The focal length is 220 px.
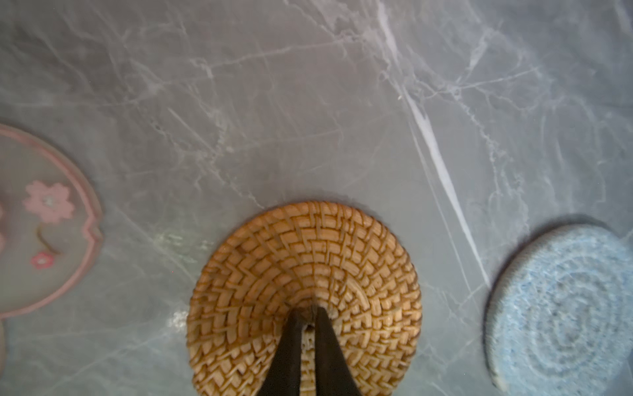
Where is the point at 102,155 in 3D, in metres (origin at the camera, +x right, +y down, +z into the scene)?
(-0.078, -0.014, 0.083)

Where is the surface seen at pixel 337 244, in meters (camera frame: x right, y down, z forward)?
(0.012, 0.021, 0.098)

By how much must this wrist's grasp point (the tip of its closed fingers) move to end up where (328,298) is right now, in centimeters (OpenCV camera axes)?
(1.0, -0.7, 0.6)

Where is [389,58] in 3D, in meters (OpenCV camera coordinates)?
(0.035, -0.055, 0.096)

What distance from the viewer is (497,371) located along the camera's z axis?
0.400 ft

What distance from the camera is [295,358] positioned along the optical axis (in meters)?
0.068

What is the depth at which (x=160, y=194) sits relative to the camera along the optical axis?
0.088 m

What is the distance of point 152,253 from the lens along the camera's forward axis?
90 mm

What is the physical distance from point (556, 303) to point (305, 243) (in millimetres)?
143

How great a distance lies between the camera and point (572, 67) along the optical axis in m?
0.112

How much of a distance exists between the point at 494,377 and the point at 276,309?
13.0 centimetres

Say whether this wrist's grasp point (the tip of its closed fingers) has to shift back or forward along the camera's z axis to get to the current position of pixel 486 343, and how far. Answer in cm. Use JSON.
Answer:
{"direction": "forward", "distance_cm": 2.9}

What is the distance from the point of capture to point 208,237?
92mm

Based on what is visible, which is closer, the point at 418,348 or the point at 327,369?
the point at 327,369

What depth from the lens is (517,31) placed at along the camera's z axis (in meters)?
0.105

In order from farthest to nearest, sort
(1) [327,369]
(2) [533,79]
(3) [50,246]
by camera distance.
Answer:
(2) [533,79] → (3) [50,246] → (1) [327,369]

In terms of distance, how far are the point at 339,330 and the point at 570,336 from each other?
137 millimetres

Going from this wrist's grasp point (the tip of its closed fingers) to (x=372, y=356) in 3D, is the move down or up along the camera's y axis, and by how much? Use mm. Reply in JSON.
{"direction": "down", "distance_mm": 22}

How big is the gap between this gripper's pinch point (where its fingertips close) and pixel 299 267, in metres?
0.022

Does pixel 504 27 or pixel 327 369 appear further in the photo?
pixel 504 27

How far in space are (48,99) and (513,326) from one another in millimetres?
230

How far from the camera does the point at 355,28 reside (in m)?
0.092

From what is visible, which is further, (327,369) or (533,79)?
(533,79)

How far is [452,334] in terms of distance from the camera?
11.9 centimetres

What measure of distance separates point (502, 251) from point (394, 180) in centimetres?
7.4

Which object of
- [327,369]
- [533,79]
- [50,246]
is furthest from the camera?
[533,79]

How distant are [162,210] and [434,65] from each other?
130 mm
